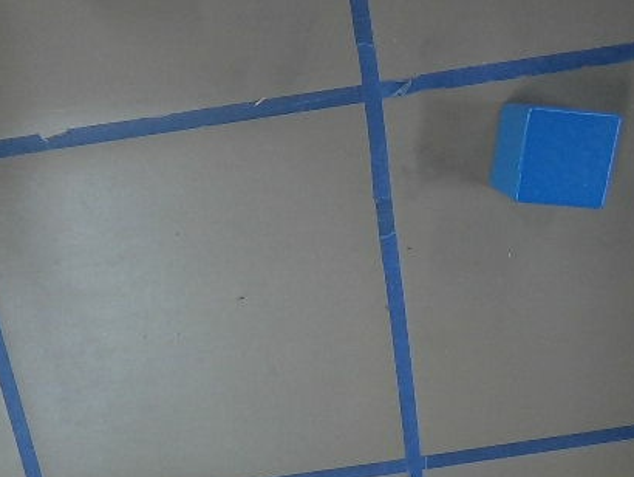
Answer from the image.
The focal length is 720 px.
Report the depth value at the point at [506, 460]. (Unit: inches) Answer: 18.4in.
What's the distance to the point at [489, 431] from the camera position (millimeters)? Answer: 462mm from the camera.
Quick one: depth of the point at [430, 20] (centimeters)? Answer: Roughly 40.5cm from the viewpoint.
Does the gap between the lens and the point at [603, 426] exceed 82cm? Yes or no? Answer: no
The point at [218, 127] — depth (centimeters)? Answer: Close to 41.4cm.
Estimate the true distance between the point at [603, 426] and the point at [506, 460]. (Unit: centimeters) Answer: 6.7cm
